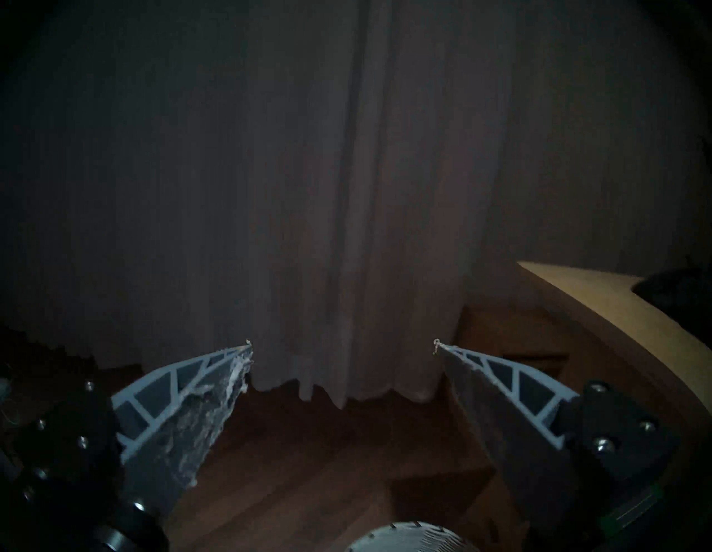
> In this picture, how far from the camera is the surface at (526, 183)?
848 millimetres
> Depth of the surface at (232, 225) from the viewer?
825 millimetres
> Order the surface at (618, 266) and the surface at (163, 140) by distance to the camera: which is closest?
the surface at (163, 140)
